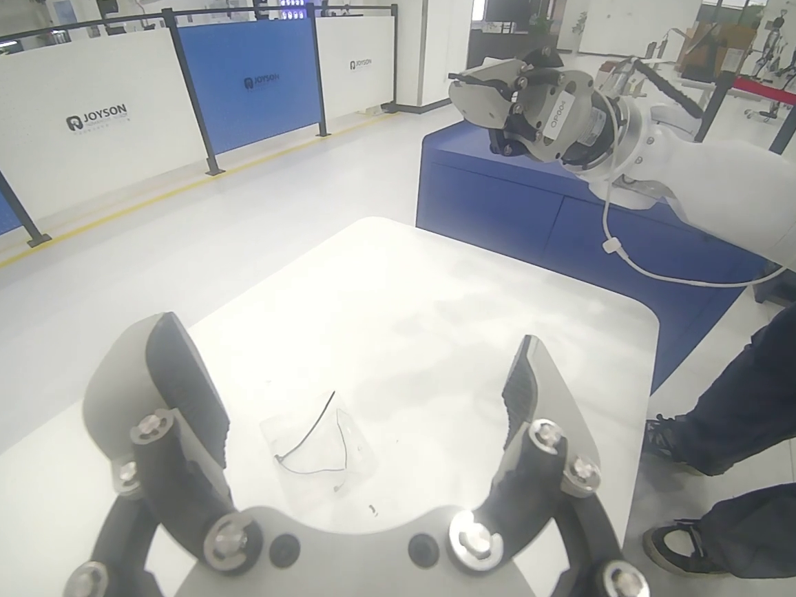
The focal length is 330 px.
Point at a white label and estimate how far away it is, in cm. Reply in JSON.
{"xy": [565, 102], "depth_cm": 26.3}
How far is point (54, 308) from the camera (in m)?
1.65
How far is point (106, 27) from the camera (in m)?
2.15
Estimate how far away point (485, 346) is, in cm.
47.3
